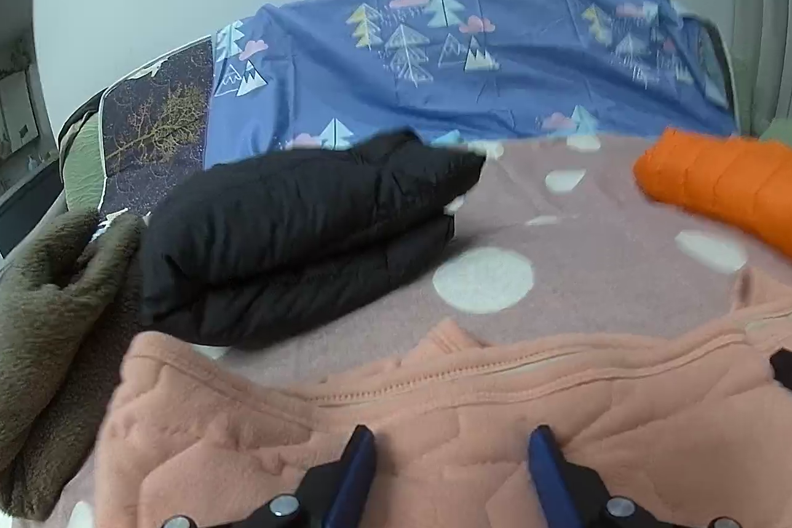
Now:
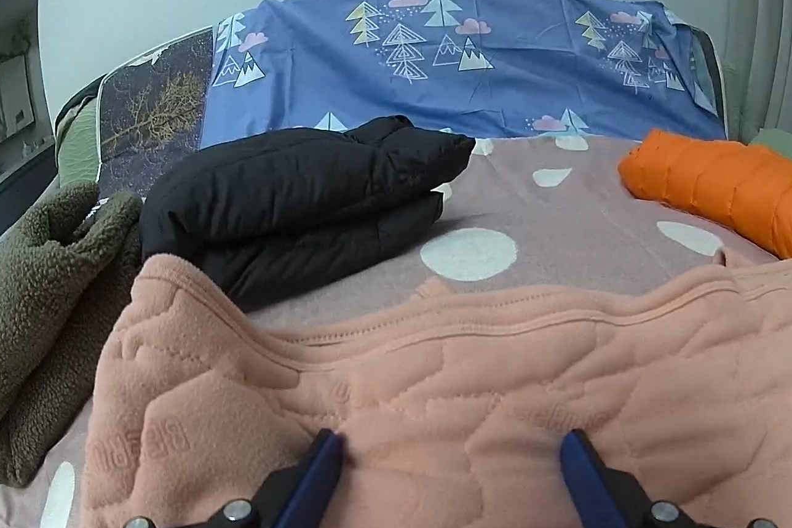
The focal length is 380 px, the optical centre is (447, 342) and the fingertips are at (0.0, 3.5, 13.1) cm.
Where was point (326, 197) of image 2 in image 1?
[330, 227]
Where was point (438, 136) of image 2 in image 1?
[446, 152]
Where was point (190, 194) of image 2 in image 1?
[186, 232]
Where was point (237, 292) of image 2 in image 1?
[241, 333]
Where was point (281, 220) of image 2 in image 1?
[283, 254]
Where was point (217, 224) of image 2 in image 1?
[216, 264]
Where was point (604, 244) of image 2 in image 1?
[624, 262]
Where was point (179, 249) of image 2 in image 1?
[178, 294]
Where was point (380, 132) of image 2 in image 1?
[385, 147]
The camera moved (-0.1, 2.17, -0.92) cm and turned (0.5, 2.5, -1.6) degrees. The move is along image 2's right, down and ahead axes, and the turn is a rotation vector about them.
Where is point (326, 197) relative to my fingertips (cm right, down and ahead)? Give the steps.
In image 1: (330, 227)
Lens distortion: too large to triangulate
Depth: about 21.2 cm
Right of the camera: about -7.3 cm
Down from the camera: about -8.8 cm
Offset = (right, down, depth) - fingertips = (-7.3, -8.8, 21.2) - (0.0, 3.5, 13.1) = (-7.3, -12.3, 8.1) cm
Between the fingers? no
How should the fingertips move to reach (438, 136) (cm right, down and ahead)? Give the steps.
In image 1: (446, 152)
Lens distortion: too large to triangulate
Depth: about 25.6 cm
Right of the camera: about -0.7 cm
Down from the camera: about -15.5 cm
Offset = (right, down, depth) - fingertips = (-0.7, -15.5, 25.6) - (0.0, 3.5, 13.1) = (-0.7, -19.0, 12.5) cm
Between the fingers? no
